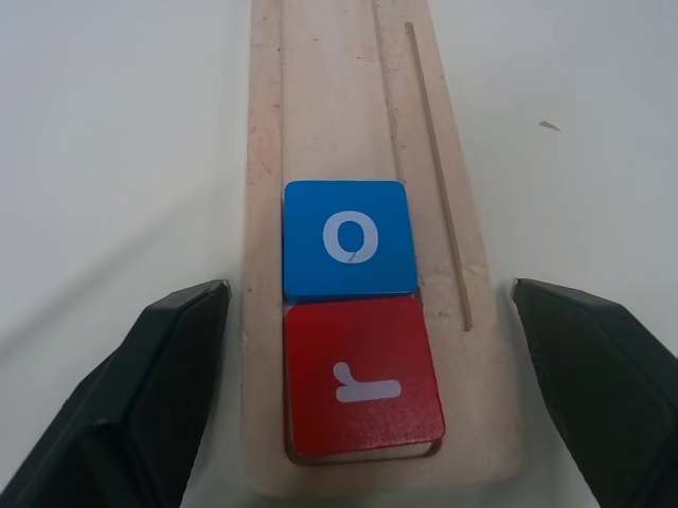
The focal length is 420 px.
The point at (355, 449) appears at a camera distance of 0.081 m.
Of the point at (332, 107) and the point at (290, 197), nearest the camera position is the point at (290, 197).
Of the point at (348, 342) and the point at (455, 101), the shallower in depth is the point at (348, 342).
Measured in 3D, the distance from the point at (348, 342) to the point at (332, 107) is 0.076 m.
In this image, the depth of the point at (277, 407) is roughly 0.088 m.
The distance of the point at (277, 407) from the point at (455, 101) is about 0.107 m.
